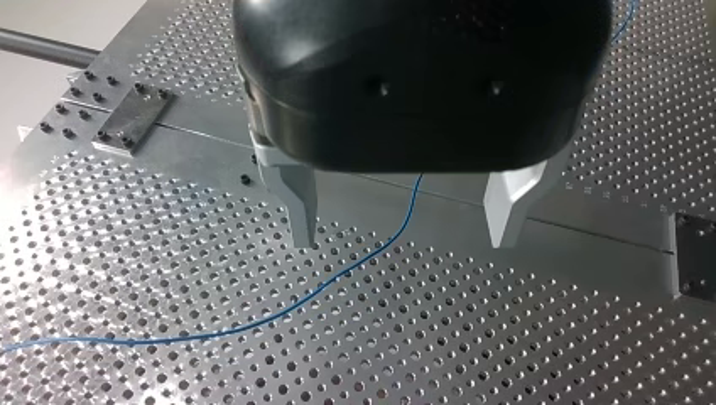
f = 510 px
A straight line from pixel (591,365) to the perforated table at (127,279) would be 42.7 cm long.
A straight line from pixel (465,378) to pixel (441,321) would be 5.4 cm long.
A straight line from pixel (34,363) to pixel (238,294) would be 17.5 cm long.
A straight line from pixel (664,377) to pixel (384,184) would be 31.5 cm long.
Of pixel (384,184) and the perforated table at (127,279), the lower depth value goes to the perforated table at (127,279).
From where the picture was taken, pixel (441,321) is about 46.9 cm away.
